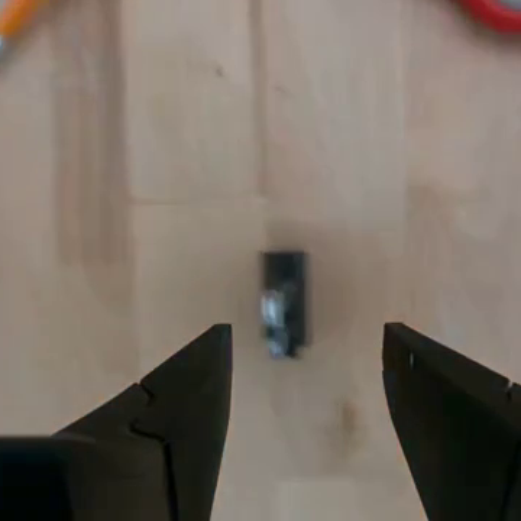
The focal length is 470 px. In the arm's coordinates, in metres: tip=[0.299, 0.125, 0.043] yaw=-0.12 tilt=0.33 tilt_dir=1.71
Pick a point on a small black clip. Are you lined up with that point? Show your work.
Small black clip: at (285, 303)
Spot straight below the gripper: (302, 312)
Gap right in the image ≈ -0.005 m
Gap up in the image ≈ 0.003 m
Image right, in the arm's axes = (cos(yaw), sin(yaw)) = (cos(-0.12), sin(-0.12)) = (0.993, -0.120)
Image up, in the arm's axes = (-sin(yaw), cos(yaw)) = (0.120, 0.993)
Move = gap right × image right + gap up × image up = -0.005 × (0.993, -0.120) + 0.003 × (0.120, 0.993) = (-0.005, 0.004) m
Goal = tip + move = (0.299, 0.125) + (-0.005, 0.004) = (0.294, 0.129) m
Length of the move = √((-0.005)² + 0.004²) = 0.006 m
Lined up (within 0.02 m)? 0.006 < 0.02, so yes
